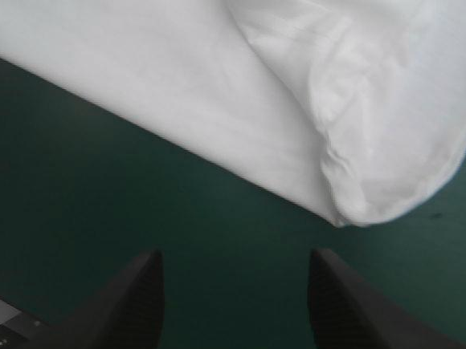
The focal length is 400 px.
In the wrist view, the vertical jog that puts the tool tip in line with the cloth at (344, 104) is 3.1 centimetres up.
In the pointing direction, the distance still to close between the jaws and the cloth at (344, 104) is 11.6 centimetres.
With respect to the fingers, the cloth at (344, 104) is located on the right.
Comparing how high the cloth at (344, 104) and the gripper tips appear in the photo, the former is higher.
